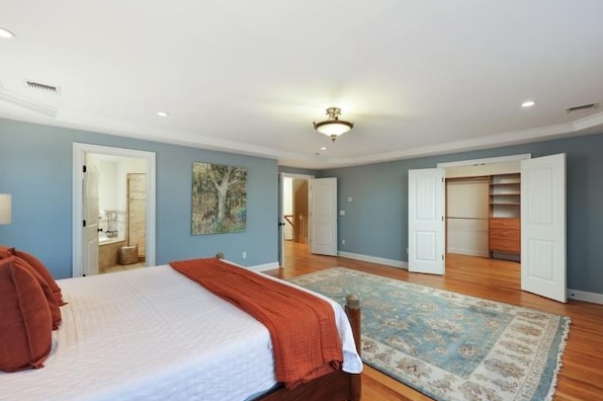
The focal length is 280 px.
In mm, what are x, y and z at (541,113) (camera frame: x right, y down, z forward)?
(2862, -1027, 3254)

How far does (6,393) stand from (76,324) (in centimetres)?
59

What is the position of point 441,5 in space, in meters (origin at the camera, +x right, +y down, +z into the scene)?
(0.77, -1.07, 1.53)

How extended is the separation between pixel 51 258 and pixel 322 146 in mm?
4196

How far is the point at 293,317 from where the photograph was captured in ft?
5.12

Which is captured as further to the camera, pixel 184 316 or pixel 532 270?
pixel 532 270

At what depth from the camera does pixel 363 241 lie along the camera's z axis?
660 cm

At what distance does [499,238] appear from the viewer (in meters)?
6.54

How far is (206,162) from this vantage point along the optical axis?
4742mm

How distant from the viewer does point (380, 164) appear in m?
6.31

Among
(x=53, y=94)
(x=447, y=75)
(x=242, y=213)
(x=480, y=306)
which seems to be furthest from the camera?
(x=242, y=213)

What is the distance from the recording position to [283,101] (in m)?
2.91

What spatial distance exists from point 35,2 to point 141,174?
5.24 meters

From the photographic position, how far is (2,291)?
1.15m

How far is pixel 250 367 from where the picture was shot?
1.33 meters

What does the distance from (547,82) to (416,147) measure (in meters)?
2.67

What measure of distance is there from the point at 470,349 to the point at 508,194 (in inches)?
226

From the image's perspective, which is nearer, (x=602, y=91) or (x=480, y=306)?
(x=602, y=91)

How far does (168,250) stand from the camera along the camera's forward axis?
433 centimetres

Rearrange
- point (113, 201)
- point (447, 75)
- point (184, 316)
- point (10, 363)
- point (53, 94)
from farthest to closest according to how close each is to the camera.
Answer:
point (113, 201), point (53, 94), point (447, 75), point (184, 316), point (10, 363)

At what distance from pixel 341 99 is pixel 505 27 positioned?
141cm

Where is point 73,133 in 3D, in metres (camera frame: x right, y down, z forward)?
(-2.89, -0.85, 3.57)

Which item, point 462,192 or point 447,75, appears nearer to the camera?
point 447,75
